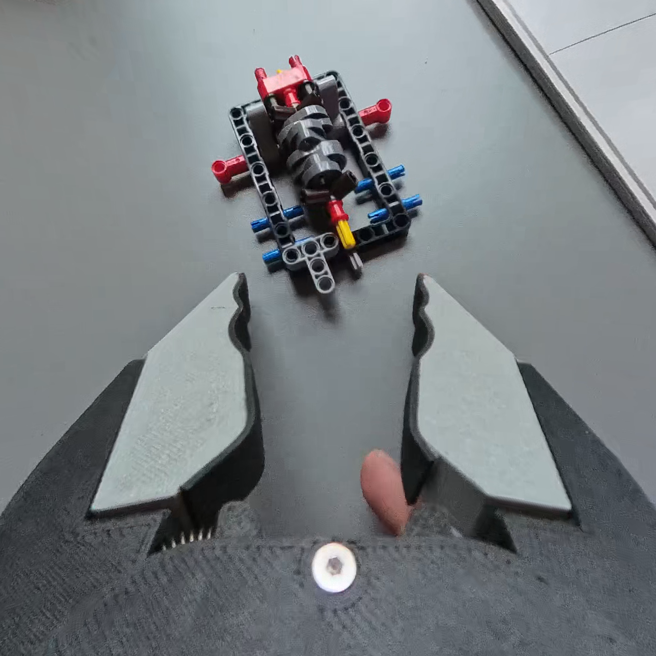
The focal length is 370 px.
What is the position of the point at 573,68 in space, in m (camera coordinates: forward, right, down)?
(0.168, 0.115, -0.123)

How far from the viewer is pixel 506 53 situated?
179 mm

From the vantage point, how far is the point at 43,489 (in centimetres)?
6.5

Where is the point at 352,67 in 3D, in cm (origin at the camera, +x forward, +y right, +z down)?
(18.4, 1.3, -13.5)

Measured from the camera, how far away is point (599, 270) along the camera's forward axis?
0.493 ft

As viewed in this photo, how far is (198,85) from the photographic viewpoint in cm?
19.0

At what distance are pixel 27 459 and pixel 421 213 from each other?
0.19 metres

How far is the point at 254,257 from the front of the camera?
16.5 centimetres

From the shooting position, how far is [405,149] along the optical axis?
171mm

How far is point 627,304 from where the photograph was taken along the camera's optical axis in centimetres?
14.6

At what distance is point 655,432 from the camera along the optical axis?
0.444ft

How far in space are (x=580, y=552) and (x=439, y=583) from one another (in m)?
0.02

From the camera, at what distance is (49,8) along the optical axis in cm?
21.2

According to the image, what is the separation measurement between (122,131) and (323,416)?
0.573 ft

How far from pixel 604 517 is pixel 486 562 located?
0.081ft

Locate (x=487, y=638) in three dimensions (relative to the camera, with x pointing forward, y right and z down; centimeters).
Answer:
(4.5, 1.9, 3.6)
